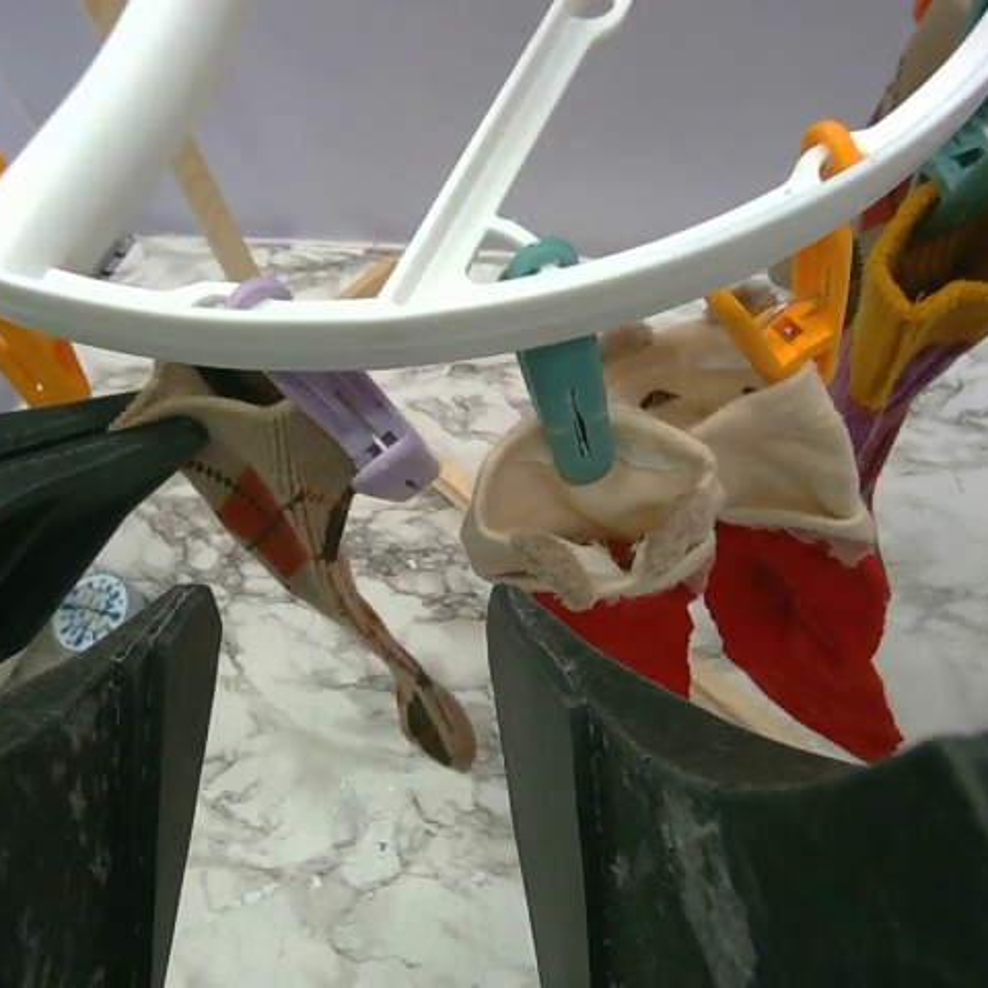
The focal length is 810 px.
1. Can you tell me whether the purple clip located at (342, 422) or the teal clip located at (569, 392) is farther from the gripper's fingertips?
teal clip
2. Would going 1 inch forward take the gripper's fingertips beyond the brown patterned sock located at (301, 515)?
no
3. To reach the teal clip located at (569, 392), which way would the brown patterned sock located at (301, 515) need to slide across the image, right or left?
right
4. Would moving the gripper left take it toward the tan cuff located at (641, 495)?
no
